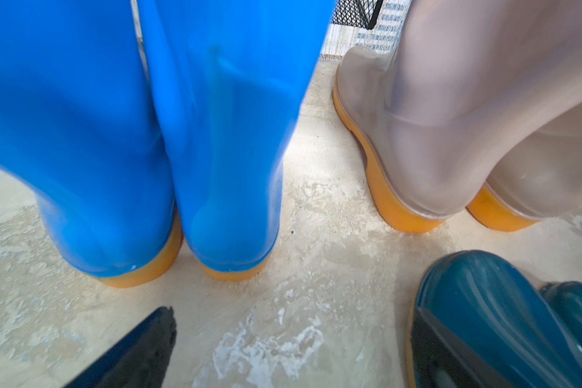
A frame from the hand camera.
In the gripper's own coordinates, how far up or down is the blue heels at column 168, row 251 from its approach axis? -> 2.1 cm down
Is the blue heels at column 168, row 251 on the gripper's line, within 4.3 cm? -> No
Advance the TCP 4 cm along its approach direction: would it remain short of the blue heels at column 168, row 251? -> Yes
